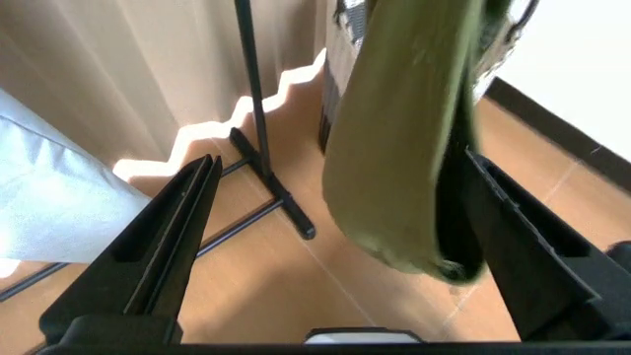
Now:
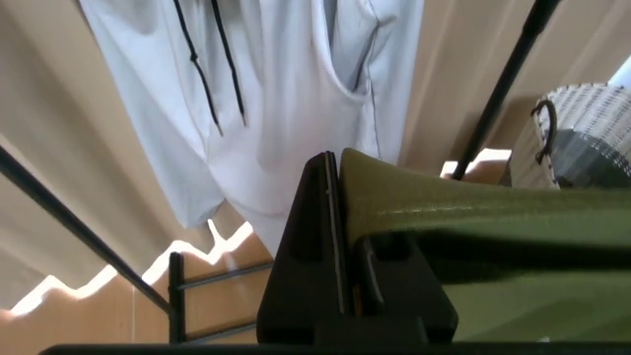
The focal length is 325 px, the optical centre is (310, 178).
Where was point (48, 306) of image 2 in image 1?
out of view
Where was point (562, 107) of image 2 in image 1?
out of view
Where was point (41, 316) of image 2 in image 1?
out of view
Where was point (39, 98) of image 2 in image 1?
out of view
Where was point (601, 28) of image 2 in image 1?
out of view
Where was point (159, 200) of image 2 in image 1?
out of view
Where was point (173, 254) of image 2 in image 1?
out of view
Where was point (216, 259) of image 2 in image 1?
[12, 264]
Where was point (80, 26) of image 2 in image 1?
out of view
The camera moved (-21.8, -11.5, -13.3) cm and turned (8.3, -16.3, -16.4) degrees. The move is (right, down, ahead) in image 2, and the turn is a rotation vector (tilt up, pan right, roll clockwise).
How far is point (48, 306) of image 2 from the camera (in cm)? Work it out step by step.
In image 1: out of view, so can't triangulate
Estimated depth ≈ 100.8 cm
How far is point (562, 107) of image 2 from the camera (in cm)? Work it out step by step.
In image 1: out of view, so can't triangulate
Estimated depth ≈ 87.7 cm
